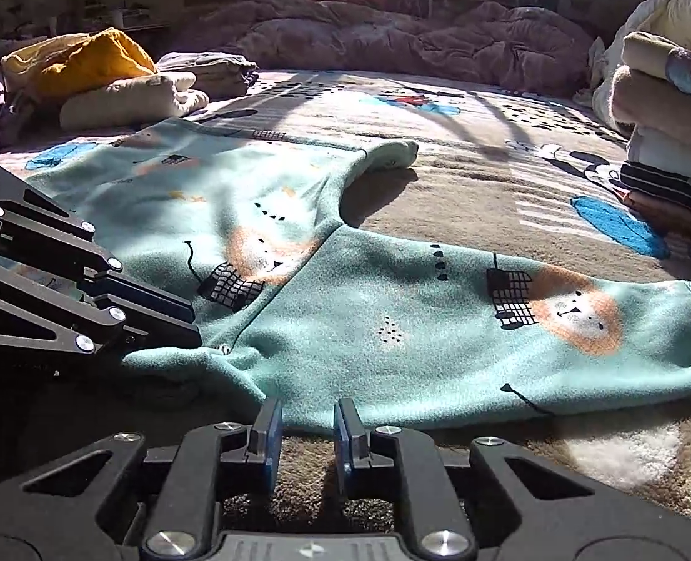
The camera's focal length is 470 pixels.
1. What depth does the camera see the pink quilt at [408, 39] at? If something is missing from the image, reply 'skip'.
roughly 144.6cm
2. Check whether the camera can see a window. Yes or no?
no
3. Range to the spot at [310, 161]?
roughly 41.5cm
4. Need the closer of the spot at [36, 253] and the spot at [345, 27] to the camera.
the spot at [36, 253]
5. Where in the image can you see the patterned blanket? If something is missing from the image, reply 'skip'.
[471, 152]
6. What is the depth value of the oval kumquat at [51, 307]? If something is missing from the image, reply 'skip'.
skip
